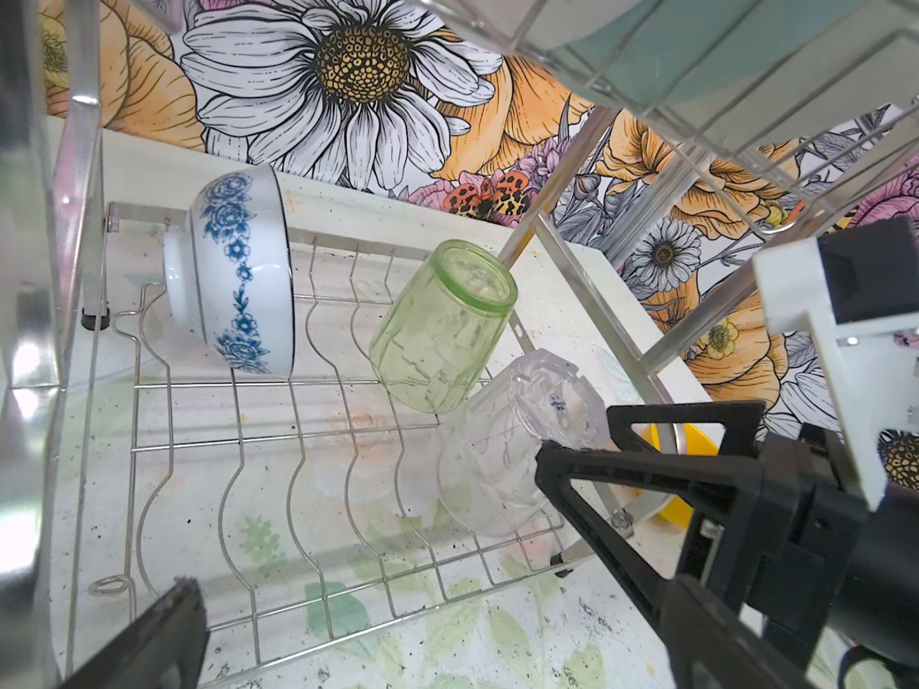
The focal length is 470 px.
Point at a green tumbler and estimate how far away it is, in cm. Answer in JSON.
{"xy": [447, 318], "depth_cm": 29.0}
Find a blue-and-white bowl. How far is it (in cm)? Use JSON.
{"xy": [226, 252], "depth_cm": 22.5}
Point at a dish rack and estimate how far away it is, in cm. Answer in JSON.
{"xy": [36, 197], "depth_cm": 9.7}
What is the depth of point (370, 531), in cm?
31.5
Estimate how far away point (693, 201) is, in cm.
79.3
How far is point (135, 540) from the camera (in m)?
0.25
